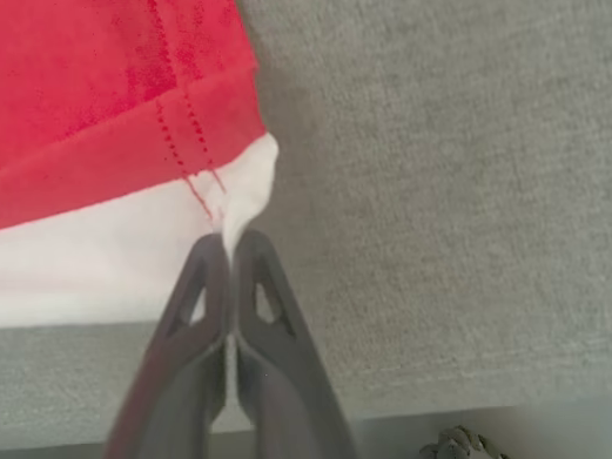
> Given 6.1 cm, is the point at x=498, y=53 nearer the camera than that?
no
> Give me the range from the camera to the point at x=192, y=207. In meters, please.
The depth is 0.150 m.
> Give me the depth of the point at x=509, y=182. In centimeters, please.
I'd say 14.5 cm.
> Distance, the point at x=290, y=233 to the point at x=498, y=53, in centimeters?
That's roughly 6.7 cm.
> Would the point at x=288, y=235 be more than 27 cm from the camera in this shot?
no
